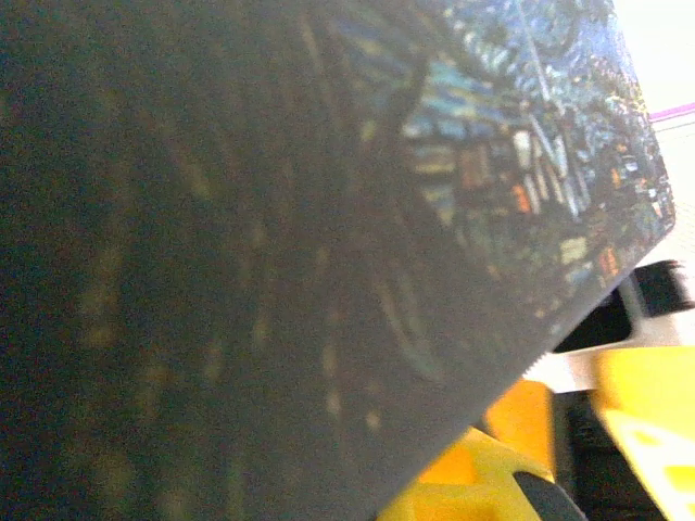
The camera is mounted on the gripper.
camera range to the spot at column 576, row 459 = 16.6 centimetres
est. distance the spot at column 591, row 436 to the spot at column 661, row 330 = 5.3 centimetres
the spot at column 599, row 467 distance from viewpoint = 15.9 centimetres
